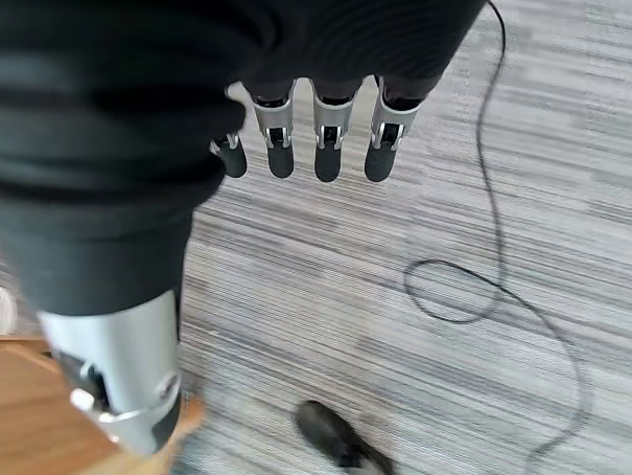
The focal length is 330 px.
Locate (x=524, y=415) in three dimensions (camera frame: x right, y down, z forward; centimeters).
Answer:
(33.3, 28.4, 52.7)

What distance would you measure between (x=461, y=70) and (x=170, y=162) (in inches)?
29.82

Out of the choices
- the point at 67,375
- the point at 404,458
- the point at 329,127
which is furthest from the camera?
the point at 404,458

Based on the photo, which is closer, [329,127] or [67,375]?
[67,375]

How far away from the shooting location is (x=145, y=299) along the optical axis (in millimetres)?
61

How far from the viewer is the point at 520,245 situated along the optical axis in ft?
1.932

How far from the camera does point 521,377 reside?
1.774 feet

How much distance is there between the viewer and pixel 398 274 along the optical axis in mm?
603

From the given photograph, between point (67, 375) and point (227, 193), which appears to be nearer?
point (67, 375)

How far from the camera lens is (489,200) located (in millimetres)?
613

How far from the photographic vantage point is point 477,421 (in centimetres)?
53.3

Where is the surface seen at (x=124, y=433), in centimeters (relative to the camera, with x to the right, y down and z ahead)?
(-4.4, 4.5, 7.2)

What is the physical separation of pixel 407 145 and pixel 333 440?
1.762ft

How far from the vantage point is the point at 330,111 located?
13.2cm

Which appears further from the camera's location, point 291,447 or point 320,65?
point 291,447

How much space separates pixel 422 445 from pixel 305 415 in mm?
197

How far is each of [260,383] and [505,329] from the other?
43.4 cm

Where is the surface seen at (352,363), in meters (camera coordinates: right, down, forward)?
(0.065, 0.223, 0.578)

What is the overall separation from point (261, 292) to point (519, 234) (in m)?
0.474

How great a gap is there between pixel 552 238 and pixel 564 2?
18.85 inches

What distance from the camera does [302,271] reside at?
2.047ft

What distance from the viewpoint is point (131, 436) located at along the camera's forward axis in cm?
7.3

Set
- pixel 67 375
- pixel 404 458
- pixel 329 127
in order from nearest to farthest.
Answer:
pixel 67 375 < pixel 329 127 < pixel 404 458
